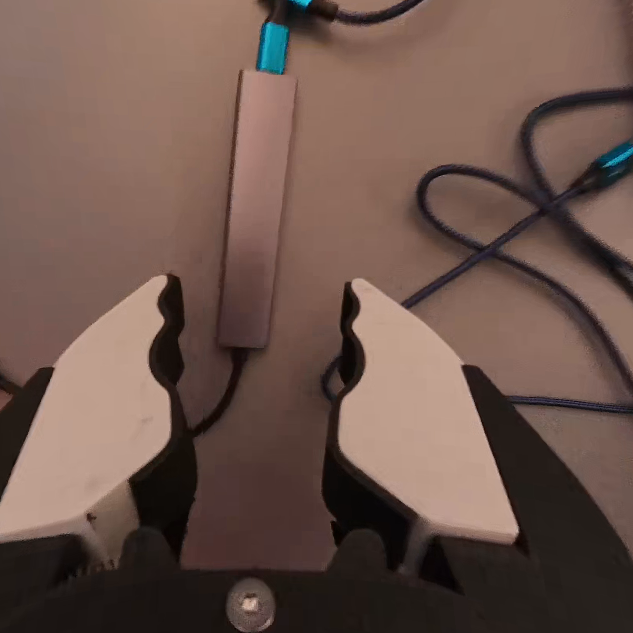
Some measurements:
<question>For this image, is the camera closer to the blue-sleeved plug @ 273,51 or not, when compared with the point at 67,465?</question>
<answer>No</answer>
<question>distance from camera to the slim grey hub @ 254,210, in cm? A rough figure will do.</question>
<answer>Approximately 17 cm</answer>
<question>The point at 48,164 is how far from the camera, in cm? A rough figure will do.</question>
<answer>Approximately 15 cm</answer>
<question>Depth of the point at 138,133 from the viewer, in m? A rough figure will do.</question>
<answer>Approximately 0.16 m</answer>
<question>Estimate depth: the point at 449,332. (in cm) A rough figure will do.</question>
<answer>Approximately 20 cm</answer>
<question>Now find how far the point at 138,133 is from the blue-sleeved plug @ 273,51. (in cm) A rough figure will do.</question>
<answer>Approximately 6 cm</answer>
